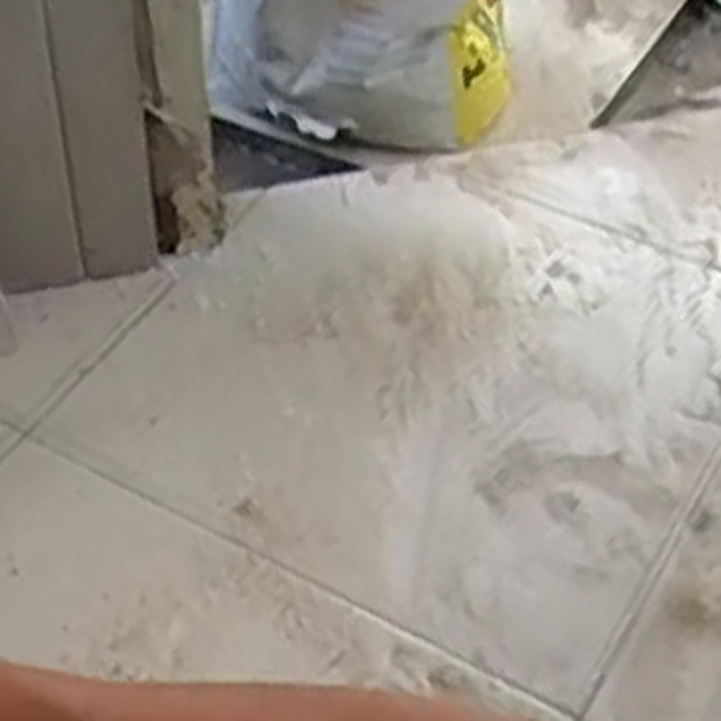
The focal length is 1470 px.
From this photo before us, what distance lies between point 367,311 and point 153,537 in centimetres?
26.2

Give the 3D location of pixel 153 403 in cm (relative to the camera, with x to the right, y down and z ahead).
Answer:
(-14.5, 3.0, 102.4)

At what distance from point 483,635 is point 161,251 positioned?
1.366 feet

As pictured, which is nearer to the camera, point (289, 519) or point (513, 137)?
point (289, 519)

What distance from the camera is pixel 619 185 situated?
1.219m

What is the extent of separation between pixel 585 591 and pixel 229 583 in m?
0.222

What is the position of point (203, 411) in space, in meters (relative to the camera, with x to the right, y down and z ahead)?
(-0.109, 0.036, 1.018)

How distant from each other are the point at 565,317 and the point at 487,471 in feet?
0.561

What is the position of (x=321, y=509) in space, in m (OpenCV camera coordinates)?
(-0.026, 0.097, 0.963)

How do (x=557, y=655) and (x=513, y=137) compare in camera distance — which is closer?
(x=557, y=655)

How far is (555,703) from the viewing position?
86.9cm

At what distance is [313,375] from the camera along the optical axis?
3.462 ft

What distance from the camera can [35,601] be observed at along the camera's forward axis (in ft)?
2.984

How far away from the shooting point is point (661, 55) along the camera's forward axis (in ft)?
4.962

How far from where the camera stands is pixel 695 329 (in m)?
1.113

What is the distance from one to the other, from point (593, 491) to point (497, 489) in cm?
6.2

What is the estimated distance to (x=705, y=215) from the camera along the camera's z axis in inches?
47.64

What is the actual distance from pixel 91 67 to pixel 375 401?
0.306m

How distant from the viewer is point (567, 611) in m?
0.928

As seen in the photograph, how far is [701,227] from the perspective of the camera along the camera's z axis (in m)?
1.200
